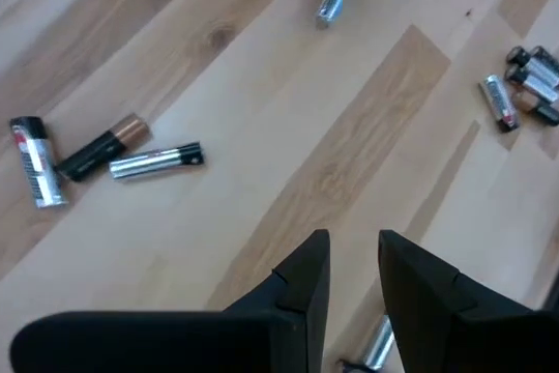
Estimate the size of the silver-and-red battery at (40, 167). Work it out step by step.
Physical size ≈ 4.9 cm
Endpoints: (24, 117), (52, 205)
Apparent size = sqrt((52 - 24)^2 + (205 - 117)^2) = 92 px
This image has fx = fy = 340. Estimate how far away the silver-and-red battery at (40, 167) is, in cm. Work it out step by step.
Distance = focal length * physical size / apparent size = 340 * 4.9 / 92 = 18.1 cm
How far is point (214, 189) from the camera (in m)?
0.215
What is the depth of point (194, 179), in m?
0.211
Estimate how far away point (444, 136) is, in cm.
27.2
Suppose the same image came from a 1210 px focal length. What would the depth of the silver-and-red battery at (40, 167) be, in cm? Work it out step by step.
Distance = focal length * physical size / apparent size = 1210 * 4.9 / 92 = 64.4 cm
